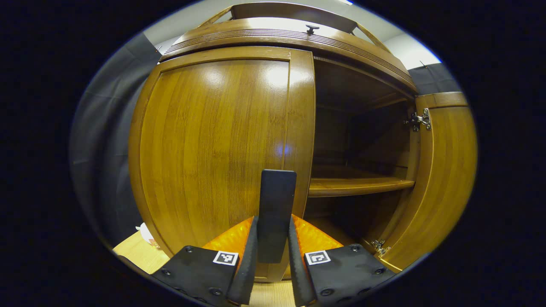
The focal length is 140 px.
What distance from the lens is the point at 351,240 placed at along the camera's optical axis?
1.058 ft

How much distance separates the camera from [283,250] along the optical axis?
11.5 centimetres

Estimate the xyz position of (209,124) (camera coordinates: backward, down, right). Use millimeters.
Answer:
(-134, -39, -69)

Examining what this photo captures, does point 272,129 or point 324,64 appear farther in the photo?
point 324,64

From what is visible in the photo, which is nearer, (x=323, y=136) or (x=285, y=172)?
(x=285, y=172)

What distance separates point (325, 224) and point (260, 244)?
18.86 inches

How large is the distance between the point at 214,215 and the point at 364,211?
43.4 cm

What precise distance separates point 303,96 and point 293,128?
0.145 ft

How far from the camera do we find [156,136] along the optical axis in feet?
0.420

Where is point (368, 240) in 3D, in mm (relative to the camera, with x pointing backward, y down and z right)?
(-257, 292, 292)

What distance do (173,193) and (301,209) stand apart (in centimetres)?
16.1

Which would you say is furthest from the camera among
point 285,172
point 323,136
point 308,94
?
point 323,136

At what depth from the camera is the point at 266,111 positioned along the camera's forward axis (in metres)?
0.138

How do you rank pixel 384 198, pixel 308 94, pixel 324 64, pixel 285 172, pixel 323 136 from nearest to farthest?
pixel 285 172, pixel 308 94, pixel 324 64, pixel 384 198, pixel 323 136

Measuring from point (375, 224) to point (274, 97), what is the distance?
17.44 inches

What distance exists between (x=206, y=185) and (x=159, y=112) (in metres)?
0.127

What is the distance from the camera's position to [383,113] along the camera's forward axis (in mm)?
293

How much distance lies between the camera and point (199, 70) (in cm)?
12.5

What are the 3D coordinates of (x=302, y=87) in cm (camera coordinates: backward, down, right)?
(-13.2, -8.7, 3.4)

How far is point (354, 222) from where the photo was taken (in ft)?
1.210

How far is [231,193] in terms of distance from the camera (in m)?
0.143

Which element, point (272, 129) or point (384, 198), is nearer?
point (272, 129)

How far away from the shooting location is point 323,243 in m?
0.077
